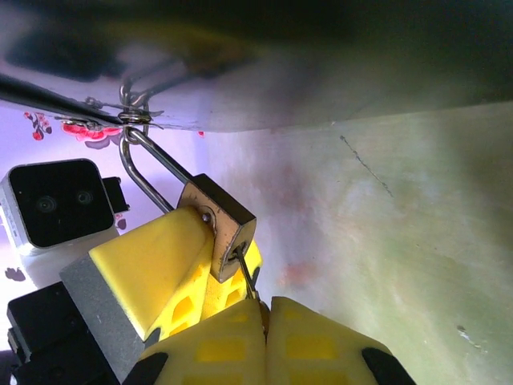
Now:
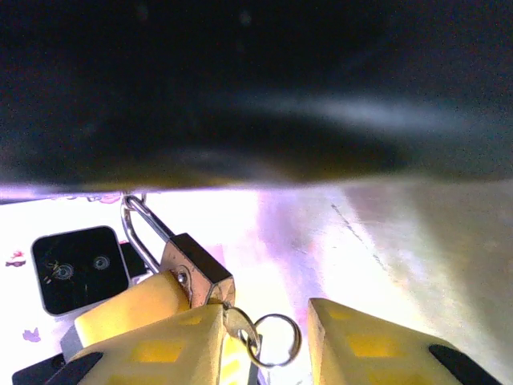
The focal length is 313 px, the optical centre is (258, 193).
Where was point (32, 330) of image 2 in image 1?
[15, 269]
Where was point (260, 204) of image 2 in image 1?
[258, 147]
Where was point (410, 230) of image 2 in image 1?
[428, 151]
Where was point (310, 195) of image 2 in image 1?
[317, 129]
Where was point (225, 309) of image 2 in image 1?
moved
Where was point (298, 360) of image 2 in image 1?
hidden
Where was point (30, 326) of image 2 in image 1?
[15, 263]
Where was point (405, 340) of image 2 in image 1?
on the gripper
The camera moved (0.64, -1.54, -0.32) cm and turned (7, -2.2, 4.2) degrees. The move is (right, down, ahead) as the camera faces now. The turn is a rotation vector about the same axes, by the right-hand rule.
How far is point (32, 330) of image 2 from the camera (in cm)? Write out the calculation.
Same point in image 1: (15, 269)
Lens distortion: small
Corrected for the turn = (15, 269) rotated by (-7, 2.2, -4.2) degrees = (32, 326)
Shift in y = 326 − 330 = -4 px, too small to triangulate
Estimated depth ≈ 63.8 cm
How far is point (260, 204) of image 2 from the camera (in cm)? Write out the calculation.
Same point in image 1: (258, 147)
Lens distortion: small
Corrected for the turn = (258, 147) rotated by (-7, 2.2, -4.2) degrees = (268, 185)
Shift in y = 185 − 204 = -19 px
Pixels from centre = 185 − 193 = -8 px
Depth = (focal length × move down − pixels from centre × move ahead) / shift = (313 × (-1.54) − (-8) × (-0.32)) / (-19) = (-482.02 − 2.56) / (-19) = -484.58 / (-19) = 25.5 cm
